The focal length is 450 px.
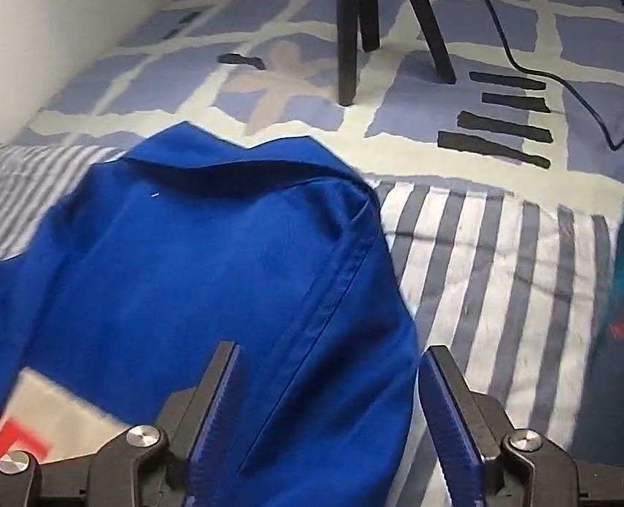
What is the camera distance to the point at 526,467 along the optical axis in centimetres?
6.9

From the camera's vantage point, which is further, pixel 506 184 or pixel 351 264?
pixel 506 184

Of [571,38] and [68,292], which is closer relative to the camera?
[68,292]

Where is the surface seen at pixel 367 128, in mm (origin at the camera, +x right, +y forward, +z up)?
(41, 328, 94)

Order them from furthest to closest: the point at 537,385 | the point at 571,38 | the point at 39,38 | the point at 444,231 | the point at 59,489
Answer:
the point at 39,38
the point at 571,38
the point at 444,231
the point at 537,385
the point at 59,489

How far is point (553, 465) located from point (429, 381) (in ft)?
0.15

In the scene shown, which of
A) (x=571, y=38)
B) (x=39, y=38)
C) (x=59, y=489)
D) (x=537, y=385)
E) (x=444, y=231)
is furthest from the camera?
(x=39, y=38)

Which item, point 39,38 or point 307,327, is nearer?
point 307,327

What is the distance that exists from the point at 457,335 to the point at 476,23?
0.34 meters

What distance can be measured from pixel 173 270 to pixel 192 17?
46.6 centimetres

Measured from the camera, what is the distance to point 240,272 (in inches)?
8.80

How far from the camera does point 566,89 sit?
315 mm

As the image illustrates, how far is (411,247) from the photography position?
24.7 centimetres

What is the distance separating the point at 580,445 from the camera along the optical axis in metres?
0.11

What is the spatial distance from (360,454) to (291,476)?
0.03 meters

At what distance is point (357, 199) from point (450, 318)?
0.08 metres

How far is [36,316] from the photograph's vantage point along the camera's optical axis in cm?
24.6

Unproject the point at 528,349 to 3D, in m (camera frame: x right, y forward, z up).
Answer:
(0.108, 0.205, -0.049)

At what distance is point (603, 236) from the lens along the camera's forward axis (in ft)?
0.75

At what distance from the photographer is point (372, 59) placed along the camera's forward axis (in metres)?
0.39

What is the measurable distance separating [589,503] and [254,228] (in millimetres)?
201

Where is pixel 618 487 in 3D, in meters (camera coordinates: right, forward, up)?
(0.059, 0.064, -0.046)

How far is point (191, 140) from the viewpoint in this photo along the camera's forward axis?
0.28 meters
